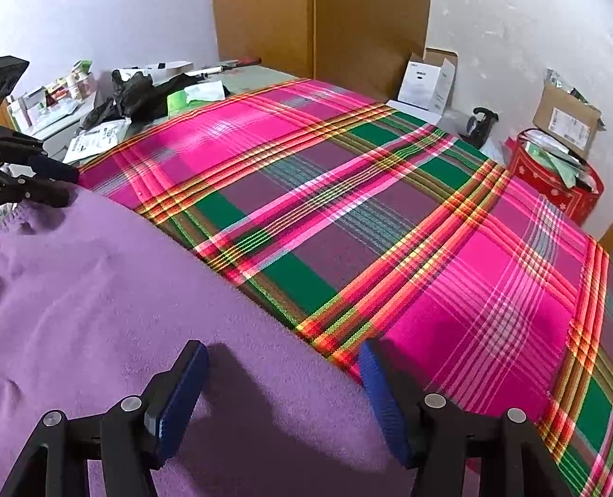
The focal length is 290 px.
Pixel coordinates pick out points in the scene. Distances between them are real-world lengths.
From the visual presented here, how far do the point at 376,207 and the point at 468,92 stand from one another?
3.483 ft

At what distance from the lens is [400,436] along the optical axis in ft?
0.210

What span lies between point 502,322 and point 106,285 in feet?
0.729

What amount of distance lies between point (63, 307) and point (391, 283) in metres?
0.188

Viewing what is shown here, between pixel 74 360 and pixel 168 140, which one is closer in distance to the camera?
pixel 74 360

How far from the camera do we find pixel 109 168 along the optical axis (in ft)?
0.737

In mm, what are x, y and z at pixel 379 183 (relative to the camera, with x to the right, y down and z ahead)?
(52, -47, 203)

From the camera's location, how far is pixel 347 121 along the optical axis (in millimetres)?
270

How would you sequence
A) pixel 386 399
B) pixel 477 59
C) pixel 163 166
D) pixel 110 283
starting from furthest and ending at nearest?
pixel 477 59 → pixel 163 166 → pixel 110 283 → pixel 386 399

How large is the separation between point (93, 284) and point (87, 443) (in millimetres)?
116

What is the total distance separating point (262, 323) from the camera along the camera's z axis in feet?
0.422

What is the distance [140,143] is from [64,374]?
233 millimetres

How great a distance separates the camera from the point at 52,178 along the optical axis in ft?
0.634

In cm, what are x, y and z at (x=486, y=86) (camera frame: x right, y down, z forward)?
(66.0, -59.7, 79.9)

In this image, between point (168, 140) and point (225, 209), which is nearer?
point (225, 209)

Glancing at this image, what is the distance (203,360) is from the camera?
0.104 m

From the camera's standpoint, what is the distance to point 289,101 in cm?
30.5

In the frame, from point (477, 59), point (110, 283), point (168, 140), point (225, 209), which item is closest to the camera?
point (110, 283)

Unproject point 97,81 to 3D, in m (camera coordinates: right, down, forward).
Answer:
(-0.963, -0.826, 0.960)

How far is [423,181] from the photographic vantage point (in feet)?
0.679

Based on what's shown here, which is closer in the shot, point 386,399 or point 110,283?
point 386,399

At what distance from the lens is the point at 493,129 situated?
2.824 ft

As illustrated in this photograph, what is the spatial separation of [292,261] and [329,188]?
67mm
